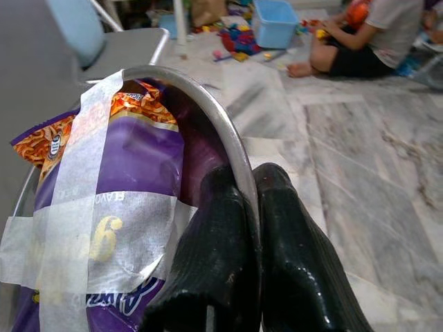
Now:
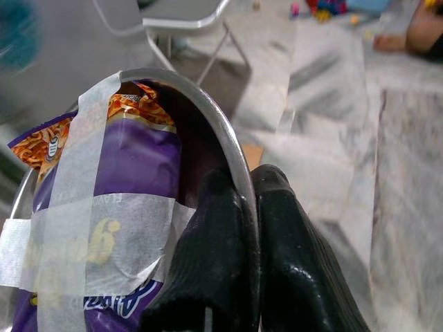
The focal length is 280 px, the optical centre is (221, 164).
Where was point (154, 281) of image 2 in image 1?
moved
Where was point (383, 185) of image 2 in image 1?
[324, 183]
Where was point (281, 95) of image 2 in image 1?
hidden
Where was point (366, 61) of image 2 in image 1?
[285, 86]
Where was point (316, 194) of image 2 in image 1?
hidden
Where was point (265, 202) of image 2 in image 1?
on the gripper
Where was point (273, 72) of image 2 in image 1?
hidden
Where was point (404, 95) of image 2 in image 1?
[321, 107]
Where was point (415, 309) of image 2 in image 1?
[375, 278]
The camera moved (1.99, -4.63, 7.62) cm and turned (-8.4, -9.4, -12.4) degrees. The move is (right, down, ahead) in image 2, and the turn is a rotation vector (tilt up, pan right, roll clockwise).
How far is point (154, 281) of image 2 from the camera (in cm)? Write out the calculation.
Match in image 1: it moved, so can't triangulate
Depth: about 9.5 cm
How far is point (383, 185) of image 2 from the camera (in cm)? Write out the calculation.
Match in image 1: (324, 183)
Lens distortion: small
Corrected for the turn = (324, 183) rotated by (8.4, 9.4, 12.4) degrees = (376, 170)
Disparity in y = 170 - 185 = -15 px
Pixels from centre = 170 - 164 = 6 px
Depth = (focal length * move down - pixels from centre * move ahead) / disparity = (280 * (-4.63) - 6 * 7.62) / (-15) = (-1296.4 - 45.72) / (-15) = -1342.12 / (-15) = 89.5 cm
